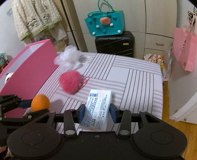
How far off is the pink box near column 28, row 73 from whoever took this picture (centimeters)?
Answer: 21.6 cm.
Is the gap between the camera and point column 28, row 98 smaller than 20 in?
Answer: Yep.
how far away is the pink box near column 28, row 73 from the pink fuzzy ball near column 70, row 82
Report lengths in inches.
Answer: 5.6 in.
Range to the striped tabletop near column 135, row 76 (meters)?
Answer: 0.230 m.
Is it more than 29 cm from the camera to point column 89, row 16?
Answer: Yep.
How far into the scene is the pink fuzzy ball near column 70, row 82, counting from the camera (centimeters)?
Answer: 21.5 cm.
